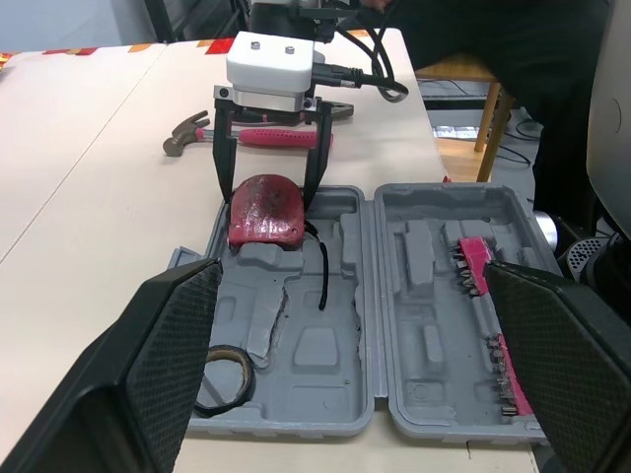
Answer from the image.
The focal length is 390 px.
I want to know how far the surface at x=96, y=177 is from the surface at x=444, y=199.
approximately 0.345 meters
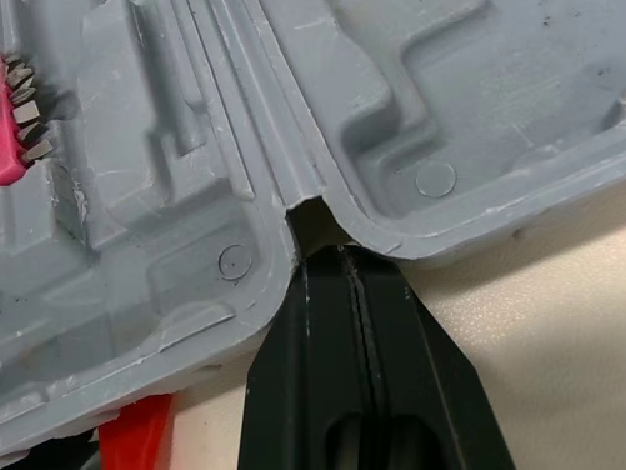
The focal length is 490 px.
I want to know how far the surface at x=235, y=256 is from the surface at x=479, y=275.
approximately 0.050 meters
